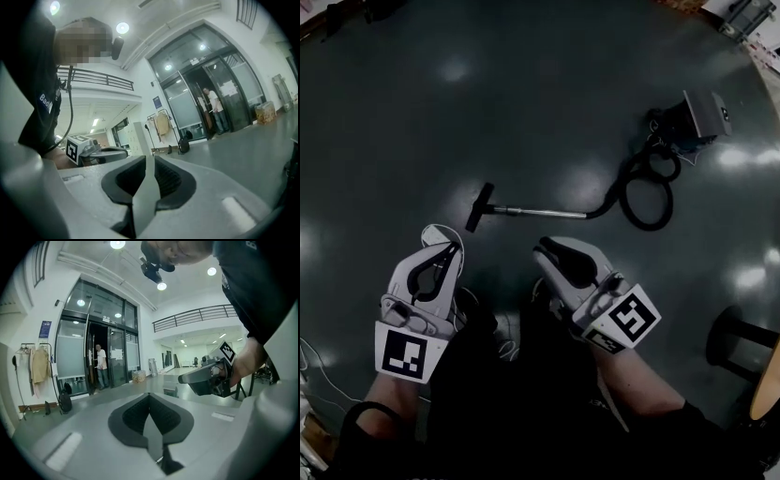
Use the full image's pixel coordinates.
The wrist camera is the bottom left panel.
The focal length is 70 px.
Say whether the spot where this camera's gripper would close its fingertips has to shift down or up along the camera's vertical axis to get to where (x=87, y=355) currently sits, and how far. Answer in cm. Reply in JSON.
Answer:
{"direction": "up", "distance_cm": 19.7}

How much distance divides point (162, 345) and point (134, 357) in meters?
3.366

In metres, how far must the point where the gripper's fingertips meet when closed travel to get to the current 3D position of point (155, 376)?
4.052

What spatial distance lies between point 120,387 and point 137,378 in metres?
0.836

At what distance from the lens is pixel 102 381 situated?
2363 millimetres

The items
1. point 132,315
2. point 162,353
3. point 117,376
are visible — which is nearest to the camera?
point 117,376

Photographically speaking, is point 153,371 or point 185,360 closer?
point 153,371

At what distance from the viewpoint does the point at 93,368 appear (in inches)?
87.87

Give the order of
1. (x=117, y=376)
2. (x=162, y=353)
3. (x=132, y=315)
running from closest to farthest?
(x=117, y=376) → (x=132, y=315) → (x=162, y=353)

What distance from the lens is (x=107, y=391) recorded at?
213.9 centimetres

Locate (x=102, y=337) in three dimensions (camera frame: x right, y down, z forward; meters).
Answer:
(-1.990, -0.915, 2.567)

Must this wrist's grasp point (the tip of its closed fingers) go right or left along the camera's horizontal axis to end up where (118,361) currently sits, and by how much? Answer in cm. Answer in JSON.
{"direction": "left", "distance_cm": 132.5}

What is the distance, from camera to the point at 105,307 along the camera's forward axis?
2309 millimetres

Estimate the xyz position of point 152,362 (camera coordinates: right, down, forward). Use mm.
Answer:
(152, 179, 4152)

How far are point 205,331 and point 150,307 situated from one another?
3991 mm

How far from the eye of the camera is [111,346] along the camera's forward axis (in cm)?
260.1

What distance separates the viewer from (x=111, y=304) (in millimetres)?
2552

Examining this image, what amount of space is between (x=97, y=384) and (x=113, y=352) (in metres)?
1.506

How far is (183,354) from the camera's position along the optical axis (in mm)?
7704

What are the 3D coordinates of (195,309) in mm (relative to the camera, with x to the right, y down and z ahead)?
(2548, -2763, 2961)

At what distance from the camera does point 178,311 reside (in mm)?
3596

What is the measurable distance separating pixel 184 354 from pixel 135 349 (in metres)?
6.146

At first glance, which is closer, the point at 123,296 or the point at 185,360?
the point at 123,296

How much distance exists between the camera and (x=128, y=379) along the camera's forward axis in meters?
3.135

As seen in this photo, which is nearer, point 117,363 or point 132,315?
point 117,363

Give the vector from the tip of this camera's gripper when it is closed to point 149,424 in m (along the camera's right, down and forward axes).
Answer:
(-0.012, 0.984, 0.763)

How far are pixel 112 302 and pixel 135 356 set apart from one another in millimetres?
2982
